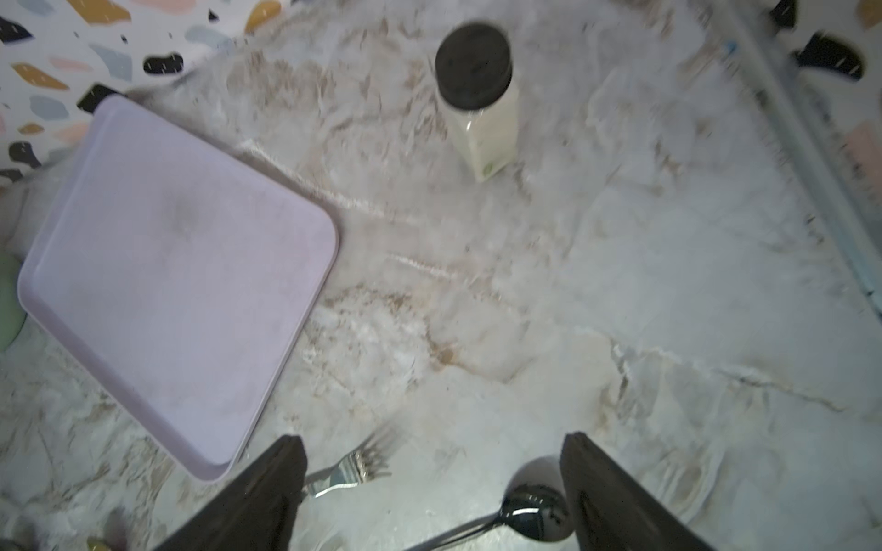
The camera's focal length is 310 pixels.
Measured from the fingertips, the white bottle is 165 mm away.
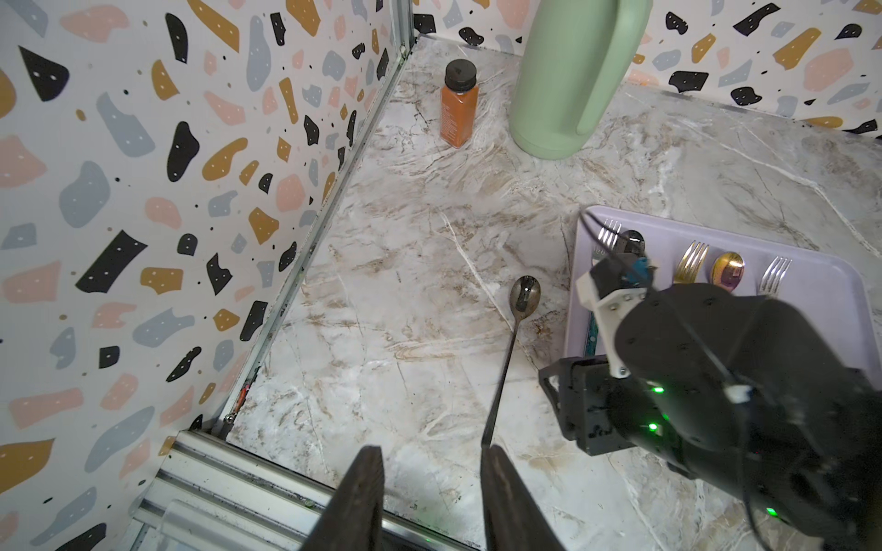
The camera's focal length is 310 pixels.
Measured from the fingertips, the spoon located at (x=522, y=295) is 323 mm away.
